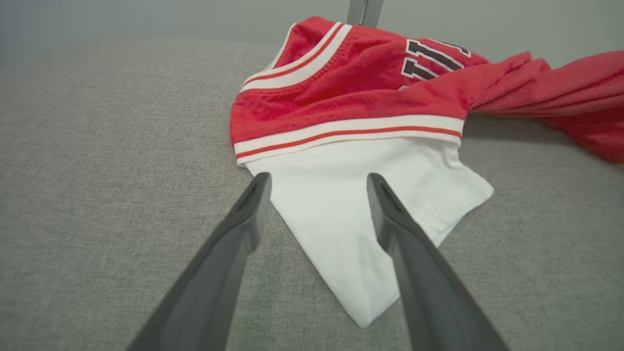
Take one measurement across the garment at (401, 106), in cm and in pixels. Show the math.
Actual span ≈ 19.2 cm
Edge pixels: (325, 20), (484, 200)
Span in the image = √((484 − 325)² + (200 − 20)²) = 240 px
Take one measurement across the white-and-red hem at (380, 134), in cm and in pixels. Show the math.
Actual span ≈ 16.0 cm
Edge pixels: (234, 147), (463, 128)
Span in the image = √((463 − 234)² + (147 − 128)²) = 230 px
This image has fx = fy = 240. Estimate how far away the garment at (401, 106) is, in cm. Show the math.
Distance = focal length × actual span ÷ span in the image = 240 × 19.2 ÷ 240 = 19.2 cm
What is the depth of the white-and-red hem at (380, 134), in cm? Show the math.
Distance = focal length × actual span ÷ span in the image = 240 × 16.0 ÷ 230 = 16.7 cm
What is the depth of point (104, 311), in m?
0.104
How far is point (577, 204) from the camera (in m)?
0.169
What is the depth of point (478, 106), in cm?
18.1
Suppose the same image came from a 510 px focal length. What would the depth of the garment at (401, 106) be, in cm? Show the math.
Distance = focal length × actual span ÷ span in the image = 510 × 19.2 ÷ 240 = 40.8 cm
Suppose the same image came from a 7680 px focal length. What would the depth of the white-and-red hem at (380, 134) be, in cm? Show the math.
Distance = focal length × actual span ÷ span in the image = 7680 × 16.0 ÷ 230 = 534.3 cm
